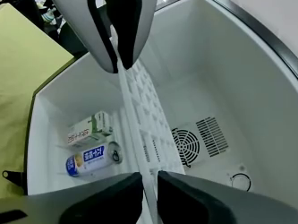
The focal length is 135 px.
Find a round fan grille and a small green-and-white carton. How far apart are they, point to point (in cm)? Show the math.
Round fan grille: at (185, 144), depth ~ 30.1 cm
Small green-and-white carton: at (89, 129), depth ~ 28.8 cm
Offset across the image ~ 22.1 cm
Depth offset = 30.1 - 28.8 = 1.3 cm
Total distance = sqrt(offset across the image**2 + depth offset**2) = sqrt(22.1**2 + 1.3**2) = 22.1 cm
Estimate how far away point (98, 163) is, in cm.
24.0
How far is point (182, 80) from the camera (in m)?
0.369
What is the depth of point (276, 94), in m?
0.123
